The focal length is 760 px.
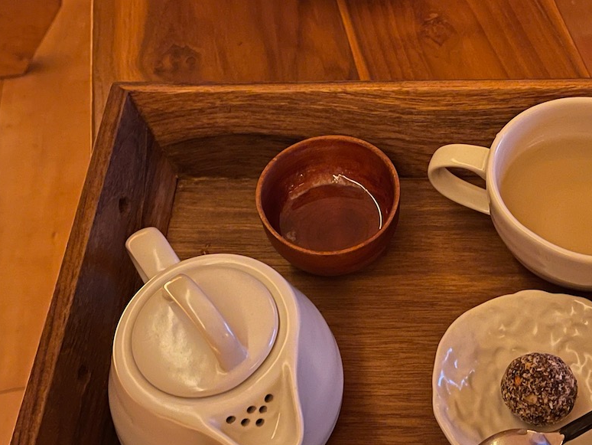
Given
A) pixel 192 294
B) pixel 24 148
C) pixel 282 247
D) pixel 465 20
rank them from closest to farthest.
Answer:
pixel 192 294 → pixel 282 247 → pixel 465 20 → pixel 24 148

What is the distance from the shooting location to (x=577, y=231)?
1.78ft

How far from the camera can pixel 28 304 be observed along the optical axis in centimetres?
132

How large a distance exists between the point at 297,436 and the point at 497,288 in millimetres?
217

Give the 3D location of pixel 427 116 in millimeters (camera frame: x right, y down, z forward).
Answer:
(105, -84, 595)

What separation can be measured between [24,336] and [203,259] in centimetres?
90

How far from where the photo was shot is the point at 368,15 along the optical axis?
78cm

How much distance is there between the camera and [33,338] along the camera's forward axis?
1.28 m

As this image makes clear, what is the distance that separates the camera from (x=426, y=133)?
1.98 feet

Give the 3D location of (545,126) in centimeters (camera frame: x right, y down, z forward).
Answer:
(19, -7, 55)

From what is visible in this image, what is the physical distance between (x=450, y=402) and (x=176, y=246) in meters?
0.25

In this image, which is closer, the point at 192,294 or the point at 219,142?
the point at 192,294

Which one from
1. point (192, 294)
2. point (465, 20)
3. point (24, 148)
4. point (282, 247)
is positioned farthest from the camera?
point (24, 148)

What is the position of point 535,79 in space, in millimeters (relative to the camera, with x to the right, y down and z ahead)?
(191, -114, 586)

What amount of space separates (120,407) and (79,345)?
2.3 inches

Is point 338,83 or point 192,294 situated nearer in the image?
point 192,294

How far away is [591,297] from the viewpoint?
0.55m

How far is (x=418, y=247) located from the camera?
59 cm

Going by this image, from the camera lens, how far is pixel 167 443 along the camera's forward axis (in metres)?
0.45

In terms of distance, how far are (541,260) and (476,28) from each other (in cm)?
32

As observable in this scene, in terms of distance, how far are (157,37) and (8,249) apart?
738 millimetres

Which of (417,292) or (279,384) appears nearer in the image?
(279,384)

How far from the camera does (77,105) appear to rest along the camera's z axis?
1572mm
